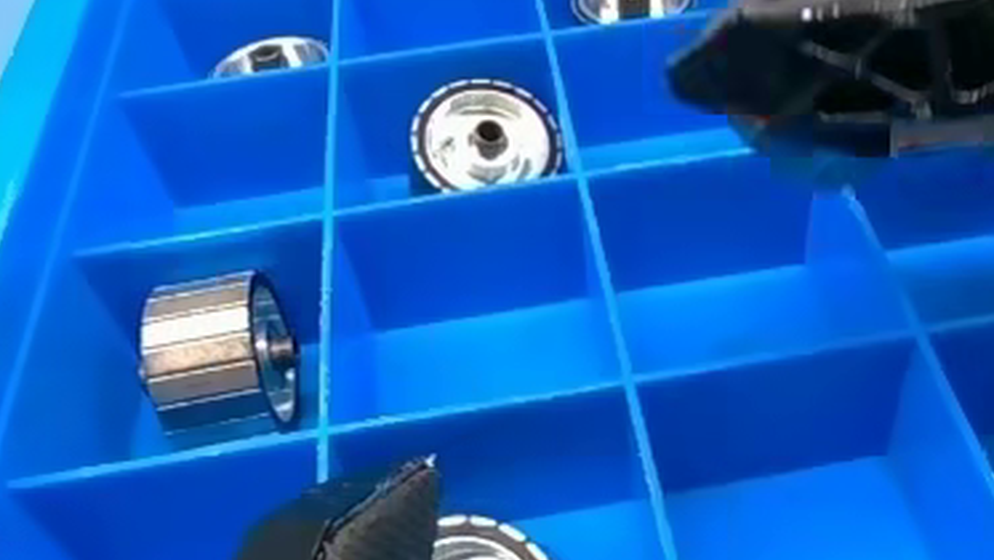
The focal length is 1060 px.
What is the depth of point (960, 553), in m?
0.182
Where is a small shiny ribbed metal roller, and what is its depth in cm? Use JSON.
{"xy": [219, 353], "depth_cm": 19.0}
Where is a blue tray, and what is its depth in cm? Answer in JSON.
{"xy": [758, 396], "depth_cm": 18.9}
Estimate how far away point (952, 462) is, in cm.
17.9
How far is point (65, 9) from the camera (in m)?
0.221
